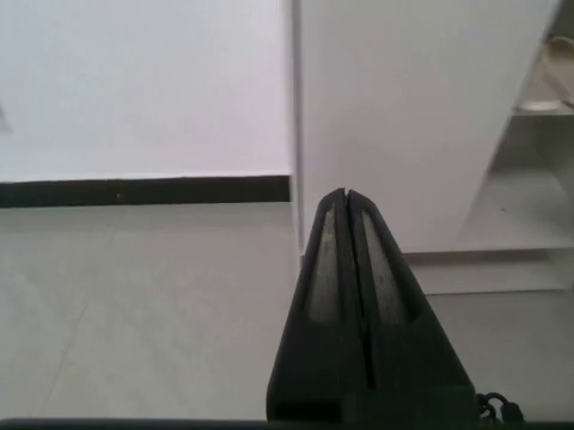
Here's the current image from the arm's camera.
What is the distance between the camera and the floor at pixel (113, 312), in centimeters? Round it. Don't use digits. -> seventy-six centimetres
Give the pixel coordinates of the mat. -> mat not visible
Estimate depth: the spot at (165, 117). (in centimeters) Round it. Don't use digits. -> seventy-nine centimetres
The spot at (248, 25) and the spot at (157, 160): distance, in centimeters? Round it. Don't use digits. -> thirty-five centimetres
